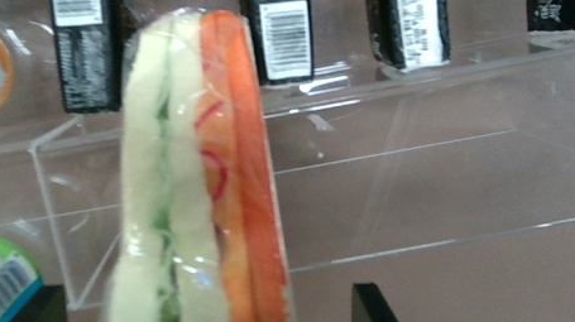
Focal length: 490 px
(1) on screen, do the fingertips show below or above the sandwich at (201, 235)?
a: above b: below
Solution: b
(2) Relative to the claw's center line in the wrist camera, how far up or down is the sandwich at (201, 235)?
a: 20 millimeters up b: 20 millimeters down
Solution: a
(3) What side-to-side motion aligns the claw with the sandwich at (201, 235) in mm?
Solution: 3 millimeters to the left
